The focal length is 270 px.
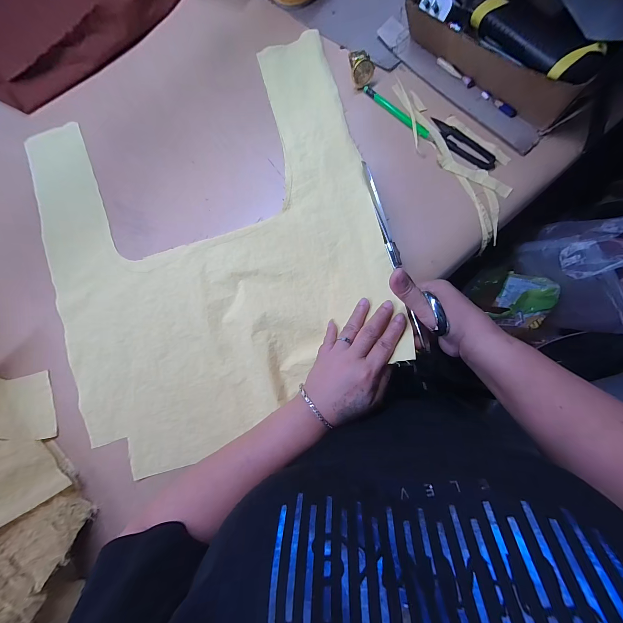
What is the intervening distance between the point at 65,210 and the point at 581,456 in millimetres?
640

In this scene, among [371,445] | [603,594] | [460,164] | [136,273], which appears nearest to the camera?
[603,594]

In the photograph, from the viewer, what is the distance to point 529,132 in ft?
1.072

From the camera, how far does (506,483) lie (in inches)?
5.98

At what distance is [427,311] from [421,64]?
0.339 m

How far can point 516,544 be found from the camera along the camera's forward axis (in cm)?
13.1

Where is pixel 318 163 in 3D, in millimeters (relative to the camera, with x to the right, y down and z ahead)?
(10, -197, 360)

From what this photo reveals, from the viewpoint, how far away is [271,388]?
0.329 meters

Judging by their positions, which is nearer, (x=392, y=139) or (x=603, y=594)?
(x=603, y=594)

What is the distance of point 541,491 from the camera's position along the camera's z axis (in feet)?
0.479

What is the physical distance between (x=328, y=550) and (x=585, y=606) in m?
0.108

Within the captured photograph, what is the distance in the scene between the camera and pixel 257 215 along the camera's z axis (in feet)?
1.199

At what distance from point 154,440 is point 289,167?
0.406 meters

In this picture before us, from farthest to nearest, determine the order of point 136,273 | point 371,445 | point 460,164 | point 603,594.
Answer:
point 136,273
point 460,164
point 371,445
point 603,594

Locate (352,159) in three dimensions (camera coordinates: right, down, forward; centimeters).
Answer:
(5.3, -19.8, 35.1)

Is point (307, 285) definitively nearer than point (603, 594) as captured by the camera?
No

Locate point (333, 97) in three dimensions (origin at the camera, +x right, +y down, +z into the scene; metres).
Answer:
(0.030, -0.288, 0.363)

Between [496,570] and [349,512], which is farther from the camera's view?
[349,512]

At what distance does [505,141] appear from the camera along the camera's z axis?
32.8cm

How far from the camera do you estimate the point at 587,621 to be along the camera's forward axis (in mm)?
108

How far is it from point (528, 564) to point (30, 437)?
524mm

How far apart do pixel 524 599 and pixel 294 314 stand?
28.0 centimetres

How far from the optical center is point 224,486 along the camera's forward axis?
244 millimetres
